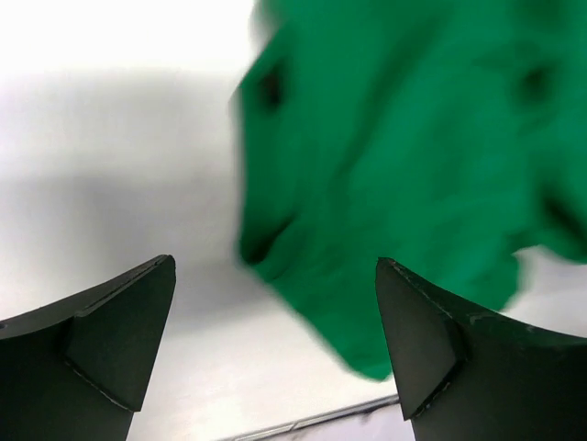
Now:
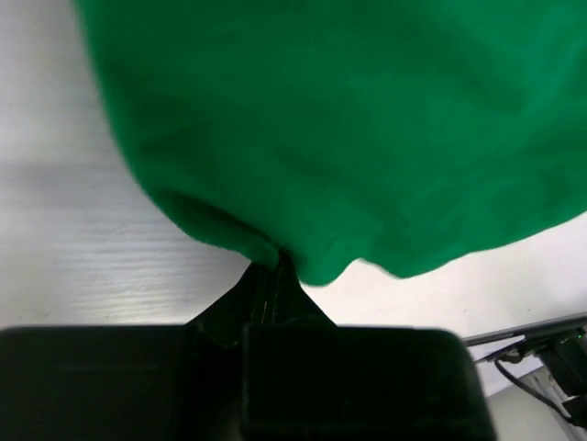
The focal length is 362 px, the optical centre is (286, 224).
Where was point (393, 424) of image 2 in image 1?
on the gripper
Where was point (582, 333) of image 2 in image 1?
out of view
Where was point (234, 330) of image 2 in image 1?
on the gripper
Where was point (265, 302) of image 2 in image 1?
on the gripper
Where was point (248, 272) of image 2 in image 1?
on the gripper
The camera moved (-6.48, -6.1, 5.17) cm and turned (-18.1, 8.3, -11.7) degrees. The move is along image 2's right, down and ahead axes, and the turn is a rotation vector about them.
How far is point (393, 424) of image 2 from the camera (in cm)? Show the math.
Same point in image 1: it moves with the camera, so can't triangulate
Depth ≈ 2.9 cm
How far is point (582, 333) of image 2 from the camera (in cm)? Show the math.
Same point in image 1: out of view, so can't triangulate
Depth ≈ 45.3 cm
